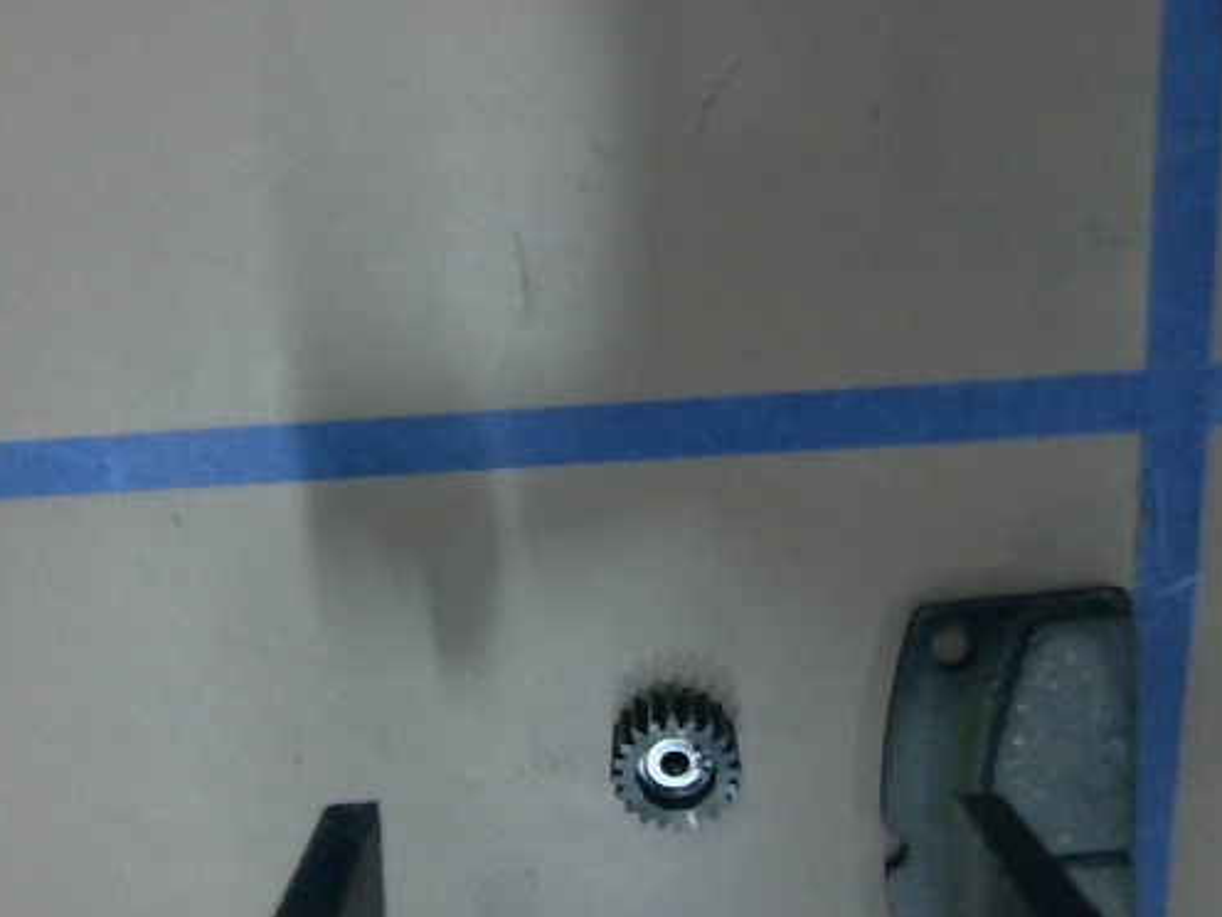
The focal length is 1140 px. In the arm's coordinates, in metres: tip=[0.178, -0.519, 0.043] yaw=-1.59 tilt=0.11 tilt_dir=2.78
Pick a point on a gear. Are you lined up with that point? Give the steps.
Gear: at (676, 750)
Where the gripper would land: (652, 726)
Offset right in the image ~ 0.004 m
Offset up in the image ~ -0.005 m
Image right, in the arm's axes = (cos(yaw), sin(yaw)) = (cos(-1.59), sin(-1.59)) = (-0.019, -1.000)
Image up, in the arm's axes = (-sin(yaw), cos(yaw)) = (1.000, -0.019)
Move = offset right * image right + offset up * image up = 0.004 * (-0.019, -1.000) + (-0.005) * (1.000, -0.019) = (-0.005, -0.004) m
Goal = tip + move = (0.178, -0.519) + (-0.005, -0.004) = (0.173, -0.523) m
Length of the move = sqrt((-0.005)**2 + (-0.004)**2) = 0.006 m
Lined up (within 0.02 m)? 0.006 < 0.02, so yes
